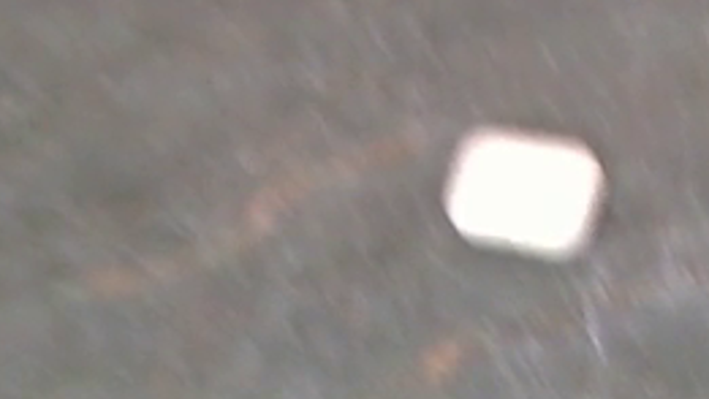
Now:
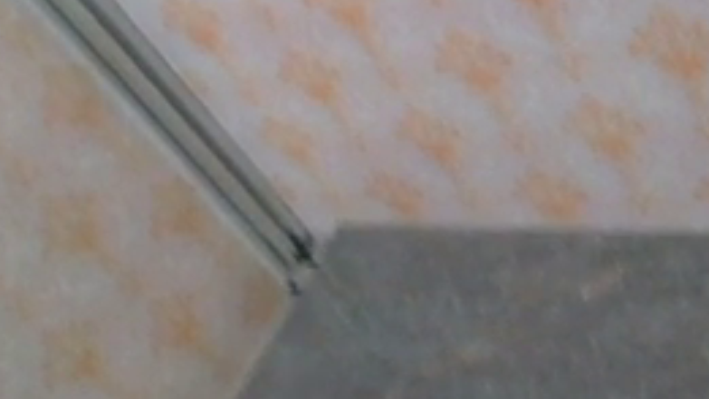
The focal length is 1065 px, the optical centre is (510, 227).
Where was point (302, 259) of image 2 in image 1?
out of view
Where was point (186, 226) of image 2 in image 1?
out of view
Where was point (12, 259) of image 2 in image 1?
out of view
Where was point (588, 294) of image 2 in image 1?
out of view
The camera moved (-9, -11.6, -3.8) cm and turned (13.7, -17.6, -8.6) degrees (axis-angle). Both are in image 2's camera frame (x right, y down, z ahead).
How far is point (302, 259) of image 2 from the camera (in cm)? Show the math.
Match in image 1: out of view, so can't triangulate
Estimated depth ≈ 94.3 cm
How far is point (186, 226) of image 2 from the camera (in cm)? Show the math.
Match in image 1: out of view, so can't triangulate
Estimated depth ≈ 87.1 cm
